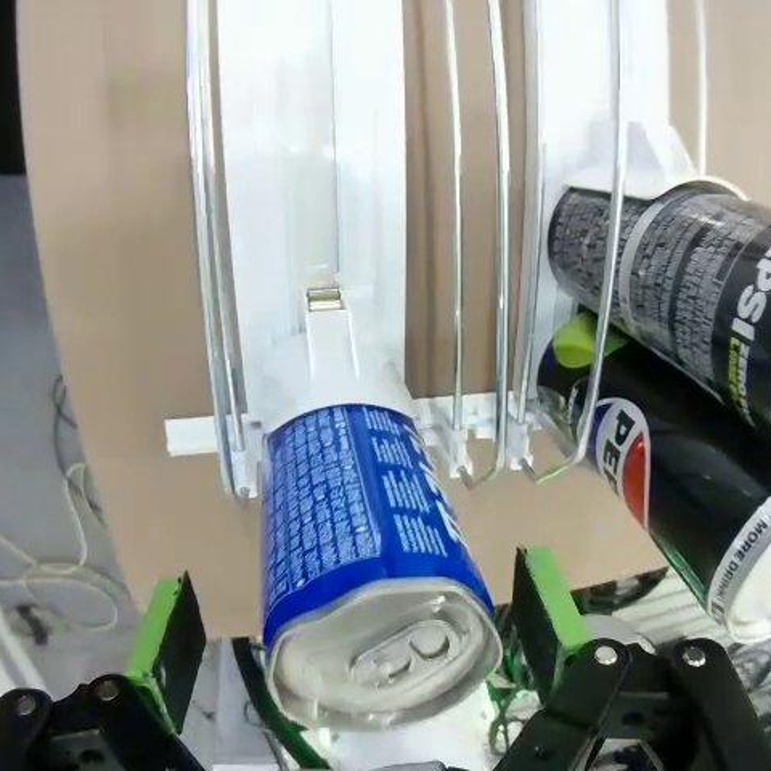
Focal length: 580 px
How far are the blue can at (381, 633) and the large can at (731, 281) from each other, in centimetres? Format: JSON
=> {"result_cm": 11.3}
